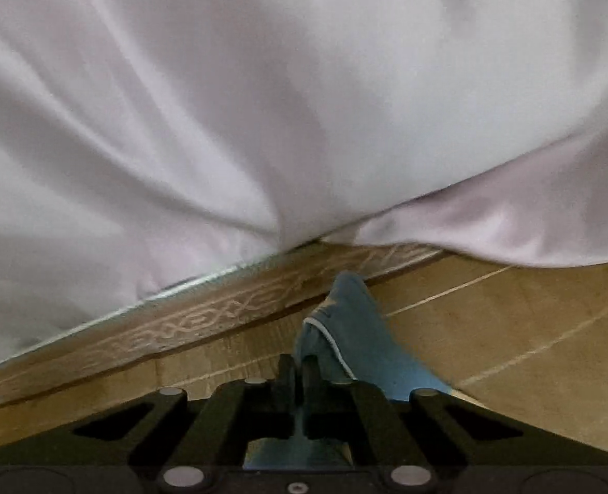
Query: Depth to the spot at x=535, y=223, please.
Result: 21.8 cm
Query: Find the depth of the spot at x=421, y=310.
Result: 25.5 cm
Query: Identify whichever of the spot at x=234, y=343 and the spot at x=172, y=15 lies farther from the camera.
Result: the spot at x=234, y=343
Query: What is the distance between the camera and the spot at x=171, y=164?
Result: 22.5 cm
Query: Where along the depth axis is the spot at x=114, y=395, counting from the camera?
Result: 26.9 cm
Query: What's the depth of the spot at x=13, y=276 in this frame?
Result: 26.3 cm
Query: Measure the spot at x=171, y=164 to the spot at x=535, y=223, straight line.
Result: 23.1 cm
